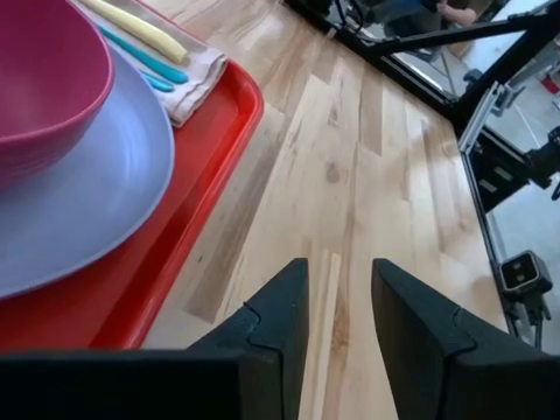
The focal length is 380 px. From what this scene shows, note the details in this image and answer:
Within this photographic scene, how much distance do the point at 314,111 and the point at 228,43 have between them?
139 millimetres

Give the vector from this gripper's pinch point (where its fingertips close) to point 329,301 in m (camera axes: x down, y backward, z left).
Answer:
(0.055, -0.197, -0.022)

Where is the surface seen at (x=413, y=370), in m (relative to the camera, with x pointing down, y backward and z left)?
(0.031, -0.072, -0.026)

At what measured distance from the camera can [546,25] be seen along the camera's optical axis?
0.61 m

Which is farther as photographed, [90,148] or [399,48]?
[399,48]

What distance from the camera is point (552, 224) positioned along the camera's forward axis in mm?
3313

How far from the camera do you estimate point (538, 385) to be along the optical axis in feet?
0.12

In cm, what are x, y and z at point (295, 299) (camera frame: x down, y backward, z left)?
(1.9, -7.9, -0.3)

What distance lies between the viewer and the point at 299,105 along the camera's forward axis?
48.2 cm

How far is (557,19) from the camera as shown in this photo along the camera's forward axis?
60.1 cm

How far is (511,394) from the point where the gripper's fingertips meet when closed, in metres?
0.07

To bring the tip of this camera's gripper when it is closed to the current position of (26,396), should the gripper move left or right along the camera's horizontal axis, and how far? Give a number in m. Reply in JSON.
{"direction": "left", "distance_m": 0.043}

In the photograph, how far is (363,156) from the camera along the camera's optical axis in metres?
0.48

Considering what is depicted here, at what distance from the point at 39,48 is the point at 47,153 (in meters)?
0.10

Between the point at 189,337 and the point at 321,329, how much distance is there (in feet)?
0.33

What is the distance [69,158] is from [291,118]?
0.834 ft

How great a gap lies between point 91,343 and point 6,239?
0.07 m

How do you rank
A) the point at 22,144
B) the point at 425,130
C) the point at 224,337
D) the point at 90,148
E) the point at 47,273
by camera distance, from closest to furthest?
1. the point at 224,337
2. the point at 22,144
3. the point at 47,273
4. the point at 90,148
5. the point at 425,130

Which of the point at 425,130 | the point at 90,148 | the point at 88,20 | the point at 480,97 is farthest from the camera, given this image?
the point at 480,97

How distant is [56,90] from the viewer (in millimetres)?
241

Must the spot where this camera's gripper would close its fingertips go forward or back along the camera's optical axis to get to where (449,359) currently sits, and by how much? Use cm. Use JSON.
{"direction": "back", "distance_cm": 5.2}

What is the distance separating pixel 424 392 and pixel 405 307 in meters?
0.02

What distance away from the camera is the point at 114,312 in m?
0.22

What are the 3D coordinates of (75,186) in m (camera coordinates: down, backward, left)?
(-0.015, -0.254, 0.132)

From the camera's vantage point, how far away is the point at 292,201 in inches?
14.19

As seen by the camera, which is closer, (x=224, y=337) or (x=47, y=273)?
(x=224, y=337)

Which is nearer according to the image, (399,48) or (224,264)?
(224,264)
